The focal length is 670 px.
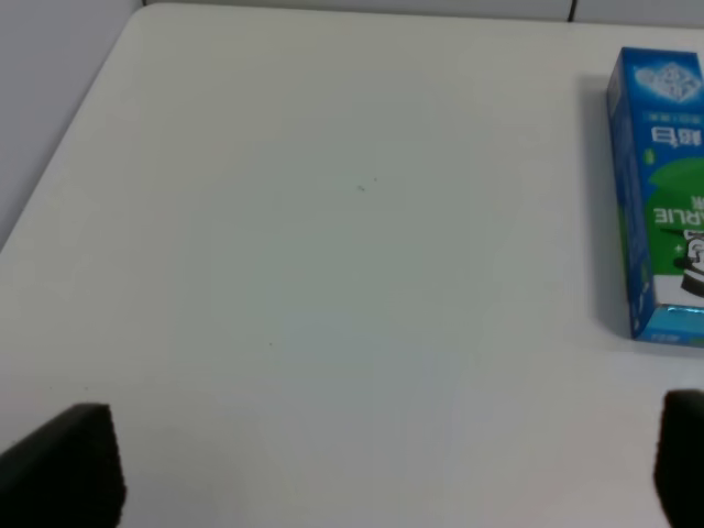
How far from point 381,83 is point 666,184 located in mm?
233

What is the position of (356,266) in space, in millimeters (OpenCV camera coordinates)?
(-1, -1, 434)

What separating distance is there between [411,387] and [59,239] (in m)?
0.26

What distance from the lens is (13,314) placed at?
414mm

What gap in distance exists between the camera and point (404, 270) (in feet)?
1.42

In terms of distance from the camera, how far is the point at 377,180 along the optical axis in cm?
47.8

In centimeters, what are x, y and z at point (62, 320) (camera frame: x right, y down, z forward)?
(-18.1, 3.2, 41.1)

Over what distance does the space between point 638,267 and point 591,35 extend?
0.26 m

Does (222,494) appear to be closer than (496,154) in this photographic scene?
Yes

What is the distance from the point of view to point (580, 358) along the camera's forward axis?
1.291ft

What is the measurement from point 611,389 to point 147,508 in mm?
258

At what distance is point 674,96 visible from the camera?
46.7 cm

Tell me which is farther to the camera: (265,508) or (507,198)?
(507,198)

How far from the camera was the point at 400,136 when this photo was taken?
50.4 centimetres

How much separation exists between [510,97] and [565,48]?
0.265 feet

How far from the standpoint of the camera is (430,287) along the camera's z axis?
1.391ft

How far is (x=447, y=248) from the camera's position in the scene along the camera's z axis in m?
0.44

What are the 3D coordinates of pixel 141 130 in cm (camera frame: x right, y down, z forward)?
(-16.5, -10.5, 51.1)

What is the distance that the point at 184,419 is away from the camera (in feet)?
1.22

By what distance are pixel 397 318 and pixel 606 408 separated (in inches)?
5.05
